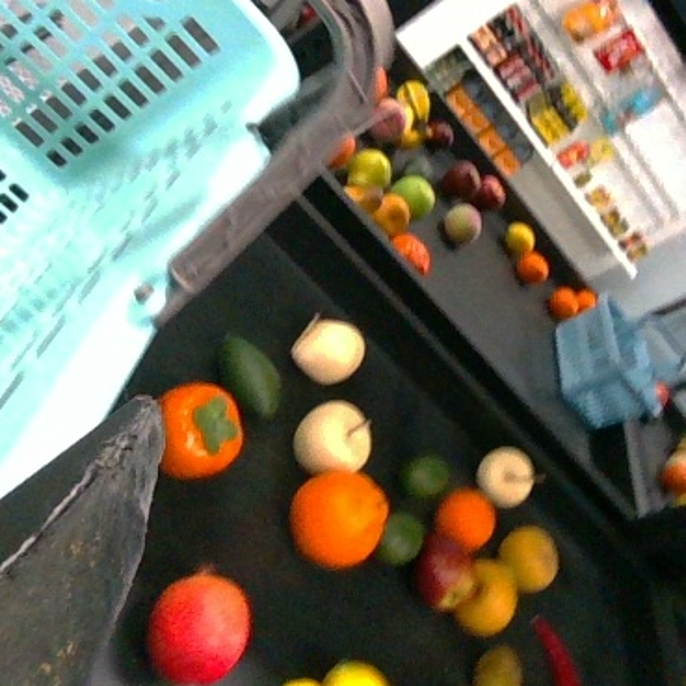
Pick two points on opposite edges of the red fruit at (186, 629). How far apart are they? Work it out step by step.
Physical size ≈ 7.5 cm
Edges: (149, 629), (250, 629)
Apparent size = 250 − 149 = 101 px
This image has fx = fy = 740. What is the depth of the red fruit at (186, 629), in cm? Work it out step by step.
Depth = focal length × physical size ÷ apparent size = 740 × 7.5 ÷ 101 = 55.0 cm
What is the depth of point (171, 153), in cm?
41.0
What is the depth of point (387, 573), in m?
0.846
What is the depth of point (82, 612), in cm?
8.2
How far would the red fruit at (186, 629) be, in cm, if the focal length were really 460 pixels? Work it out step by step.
Depth = focal length × physical size ÷ apparent size = 460 × 7.5 ÷ 101 = 34.2 cm
